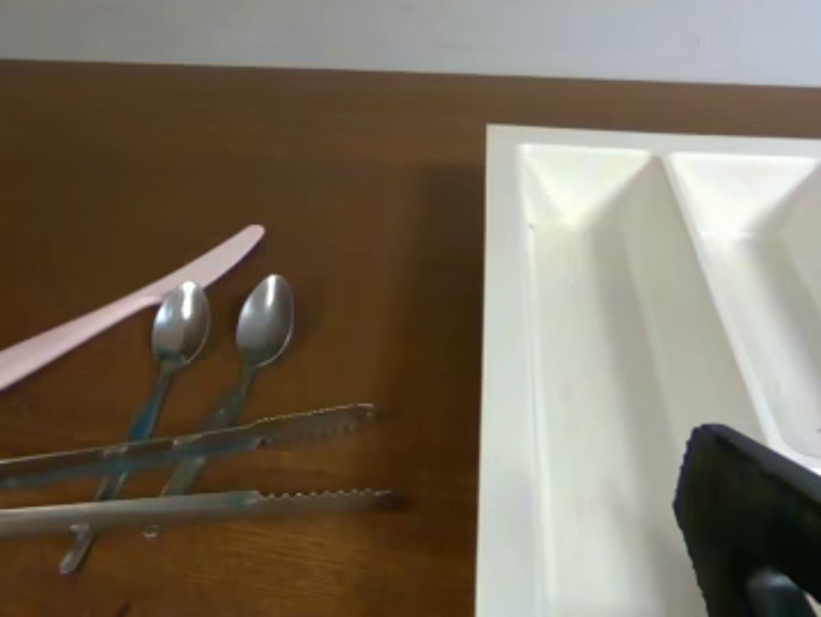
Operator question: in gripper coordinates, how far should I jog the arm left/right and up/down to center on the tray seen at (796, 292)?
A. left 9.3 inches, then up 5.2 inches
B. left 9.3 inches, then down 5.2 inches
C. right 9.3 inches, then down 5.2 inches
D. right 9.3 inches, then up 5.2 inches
C
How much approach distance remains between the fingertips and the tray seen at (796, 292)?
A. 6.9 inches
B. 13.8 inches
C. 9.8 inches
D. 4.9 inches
C
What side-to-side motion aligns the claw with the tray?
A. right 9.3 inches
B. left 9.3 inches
A
